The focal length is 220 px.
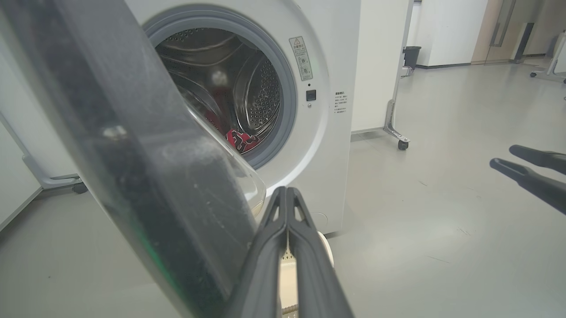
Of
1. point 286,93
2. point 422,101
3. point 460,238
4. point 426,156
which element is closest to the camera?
point 286,93

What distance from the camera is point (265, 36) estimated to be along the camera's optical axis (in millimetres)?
362

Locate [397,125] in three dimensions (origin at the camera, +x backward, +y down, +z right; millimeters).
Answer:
(-1377, -197, 746)

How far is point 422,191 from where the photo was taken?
0.83 meters

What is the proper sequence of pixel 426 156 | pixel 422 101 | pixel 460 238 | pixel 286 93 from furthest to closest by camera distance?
pixel 422 101 > pixel 426 156 > pixel 460 238 > pixel 286 93

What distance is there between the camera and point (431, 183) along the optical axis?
0.87 meters

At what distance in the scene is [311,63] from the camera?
406 mm

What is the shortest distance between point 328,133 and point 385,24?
77.9cm

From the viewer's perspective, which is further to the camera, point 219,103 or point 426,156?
point 426,156

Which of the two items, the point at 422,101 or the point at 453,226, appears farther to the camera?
the point at 422,101

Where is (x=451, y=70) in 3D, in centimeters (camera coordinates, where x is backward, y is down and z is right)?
(-276.7, -114.2, 225.6)

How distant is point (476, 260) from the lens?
1.844 ft

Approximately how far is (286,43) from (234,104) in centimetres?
39.6

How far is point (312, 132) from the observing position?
0.48 m

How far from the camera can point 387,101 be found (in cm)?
114.6

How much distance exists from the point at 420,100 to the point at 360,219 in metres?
1.54

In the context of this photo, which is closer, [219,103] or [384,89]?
[219,103]

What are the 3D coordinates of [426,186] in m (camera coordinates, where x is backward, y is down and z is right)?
(-0.857, 0.119, 0.585)

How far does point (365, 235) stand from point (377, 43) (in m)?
0.83

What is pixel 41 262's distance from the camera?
0.67m

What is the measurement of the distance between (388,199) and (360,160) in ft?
0.92

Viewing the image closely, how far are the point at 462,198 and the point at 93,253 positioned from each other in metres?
1.29

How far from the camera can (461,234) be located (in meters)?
0.64
